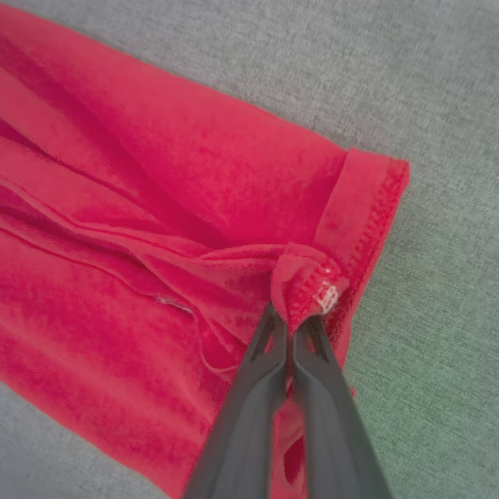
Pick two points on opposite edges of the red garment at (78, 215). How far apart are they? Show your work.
Physical size ≈ 13.3 cm
Opposite edges: (11, 387), (140, 62)
Apparent size = sqrt((140 - 11)^2 + (387 - 62)^2) = 350 px
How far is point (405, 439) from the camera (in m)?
0.12
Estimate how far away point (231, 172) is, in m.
0.11
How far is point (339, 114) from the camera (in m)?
0.11
